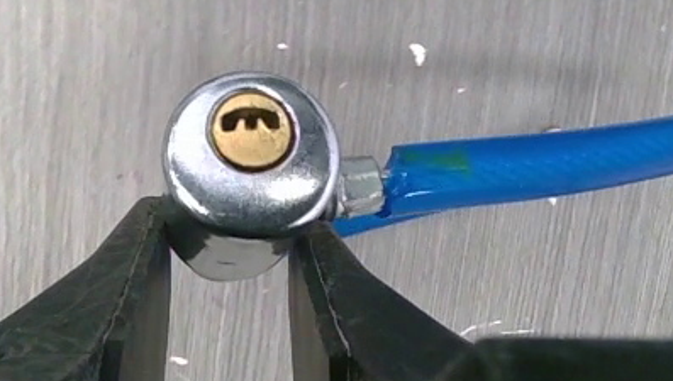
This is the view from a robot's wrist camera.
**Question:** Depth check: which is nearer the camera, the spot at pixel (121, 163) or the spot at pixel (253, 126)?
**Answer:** The nearer to the camera, of the spot at pixel (121, 163) and the spot at pixel (253, 126), is the spot at pixel (253, 126).

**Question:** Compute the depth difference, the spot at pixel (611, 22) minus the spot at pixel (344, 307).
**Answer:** Subtracting the depth of the spot at pixel (344, 307) from that of the spot at pixel (611, 22) gives 263 millimetres.

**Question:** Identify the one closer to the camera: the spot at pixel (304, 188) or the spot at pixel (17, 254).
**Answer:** In the depth comparison of the spot at pixel (304, 188) and the spot at pixel (17, 254), the closer one is the spot at pixel (304, 188).

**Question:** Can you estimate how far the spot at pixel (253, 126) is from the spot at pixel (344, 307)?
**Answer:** The real-world distance between the spot at pixel (344, 307) and the spot at pixel (253, 126) is approximately 31 millimetres.

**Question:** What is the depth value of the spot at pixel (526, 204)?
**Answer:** The spot at pixel (526, 204) sits 373 millimetres from the camera.

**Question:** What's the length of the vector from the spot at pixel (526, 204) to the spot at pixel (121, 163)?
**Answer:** Measured point to point, the spot at pixel (526, 204) and the spot at pixel (121, 163) are 196 millimetres apart.

